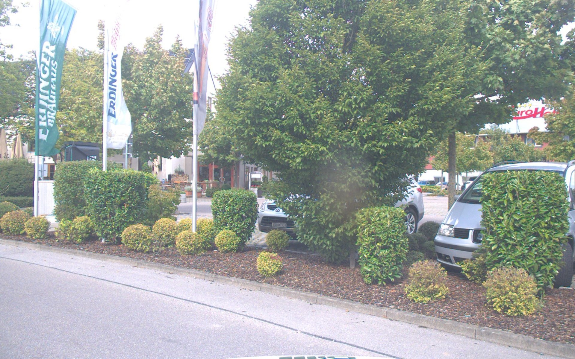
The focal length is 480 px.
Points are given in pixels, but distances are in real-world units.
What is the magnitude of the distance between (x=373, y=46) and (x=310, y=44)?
814 millimetres

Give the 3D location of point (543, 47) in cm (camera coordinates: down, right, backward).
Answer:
(-217, 439, -847)

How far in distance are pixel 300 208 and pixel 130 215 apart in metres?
4.49

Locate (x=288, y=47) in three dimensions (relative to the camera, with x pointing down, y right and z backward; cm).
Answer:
(-175, -5, -688)

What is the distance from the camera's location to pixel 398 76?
20.1ft

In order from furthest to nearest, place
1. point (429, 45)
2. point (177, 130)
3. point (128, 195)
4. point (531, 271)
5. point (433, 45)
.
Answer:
point (177, 130) > point (128, 195) > point (429, 45) > point (433, 45) > point (531, 271)

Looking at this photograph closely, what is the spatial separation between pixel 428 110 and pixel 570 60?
5171mm

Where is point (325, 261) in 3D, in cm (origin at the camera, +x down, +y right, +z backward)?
(125, 52, -753)

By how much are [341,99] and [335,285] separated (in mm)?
2347

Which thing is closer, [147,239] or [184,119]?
[147,239]

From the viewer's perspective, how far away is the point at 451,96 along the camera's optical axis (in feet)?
20.5

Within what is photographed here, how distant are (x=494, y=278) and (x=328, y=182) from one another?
2.34 m

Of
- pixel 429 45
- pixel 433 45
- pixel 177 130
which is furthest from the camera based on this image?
pixel 177 130

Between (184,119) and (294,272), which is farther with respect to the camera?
(184,119)

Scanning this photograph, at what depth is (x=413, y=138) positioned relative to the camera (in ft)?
21.2

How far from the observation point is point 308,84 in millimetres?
6106

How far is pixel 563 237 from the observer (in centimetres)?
637

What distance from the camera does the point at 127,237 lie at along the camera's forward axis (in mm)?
9335

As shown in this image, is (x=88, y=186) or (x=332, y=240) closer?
(x=332, y=240)

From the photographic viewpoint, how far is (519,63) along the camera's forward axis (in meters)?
8.57

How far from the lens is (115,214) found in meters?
9.88

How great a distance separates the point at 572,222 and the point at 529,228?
2.39 feet

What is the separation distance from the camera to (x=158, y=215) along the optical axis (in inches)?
439
